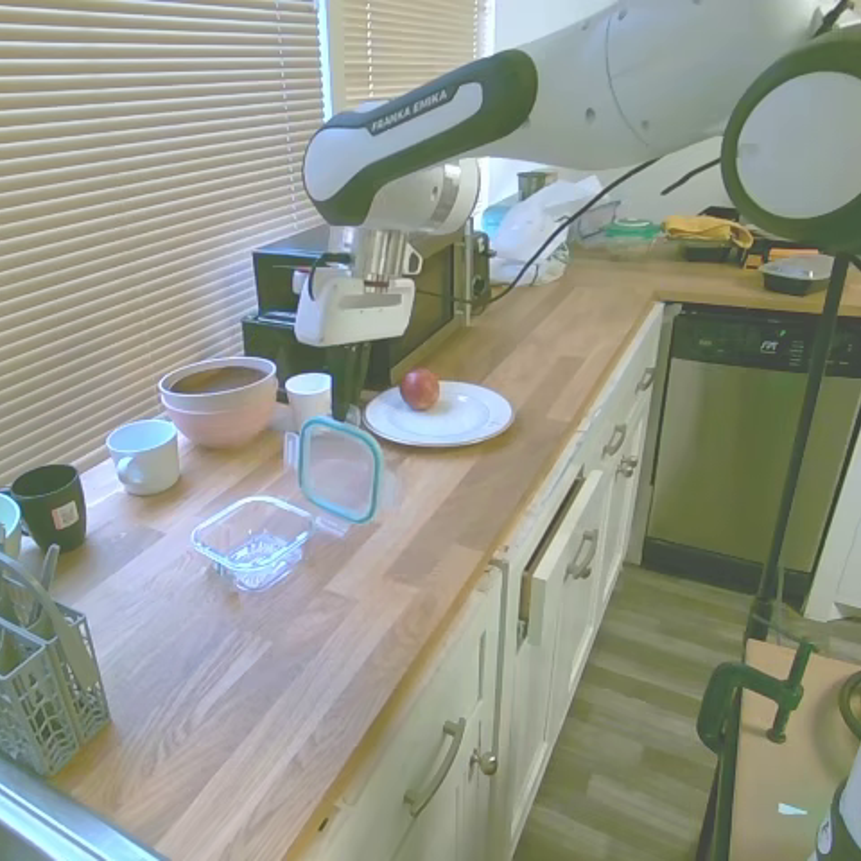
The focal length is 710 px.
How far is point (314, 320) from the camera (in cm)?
73.7
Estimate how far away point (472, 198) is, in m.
0.687
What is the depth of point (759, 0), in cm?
39.4
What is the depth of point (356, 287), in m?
0.771
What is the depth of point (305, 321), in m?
0.742
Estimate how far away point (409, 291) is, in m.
0.867
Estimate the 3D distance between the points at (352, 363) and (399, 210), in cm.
21.0
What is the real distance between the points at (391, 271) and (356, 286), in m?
0.044
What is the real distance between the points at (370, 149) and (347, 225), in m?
0.080
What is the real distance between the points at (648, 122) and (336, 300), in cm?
35.5
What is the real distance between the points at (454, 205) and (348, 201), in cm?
11.6
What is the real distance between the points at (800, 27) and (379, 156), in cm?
29.8
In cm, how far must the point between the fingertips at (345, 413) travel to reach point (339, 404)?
1.7
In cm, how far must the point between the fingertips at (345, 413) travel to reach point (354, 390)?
3.4
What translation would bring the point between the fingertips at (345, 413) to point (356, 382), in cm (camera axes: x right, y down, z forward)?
1.3, -3.6, -1.5
